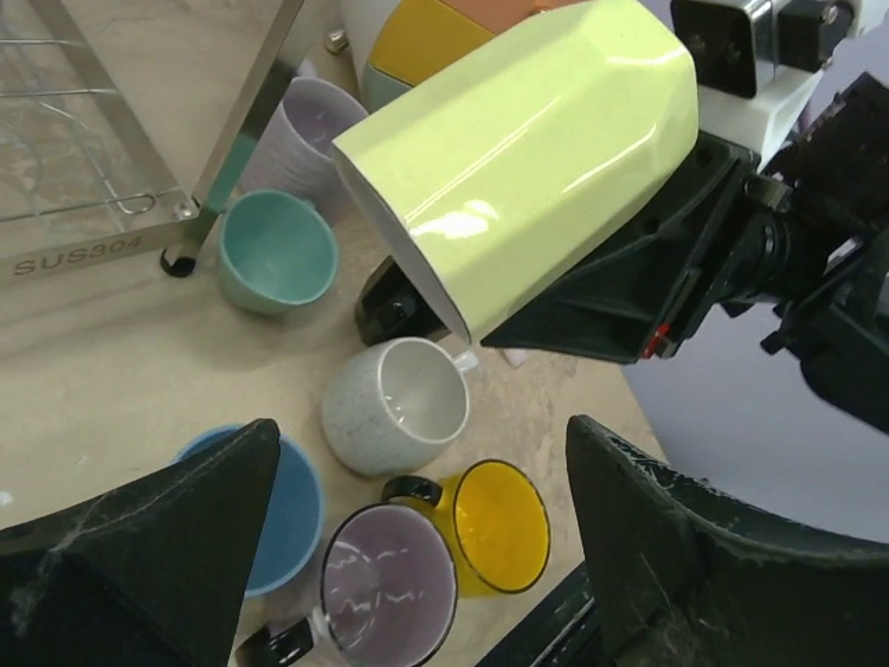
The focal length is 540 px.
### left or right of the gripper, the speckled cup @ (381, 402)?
left

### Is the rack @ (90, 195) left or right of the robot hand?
left

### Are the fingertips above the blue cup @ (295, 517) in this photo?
yes

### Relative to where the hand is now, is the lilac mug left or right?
left

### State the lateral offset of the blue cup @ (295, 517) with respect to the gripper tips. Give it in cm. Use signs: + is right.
-7.4

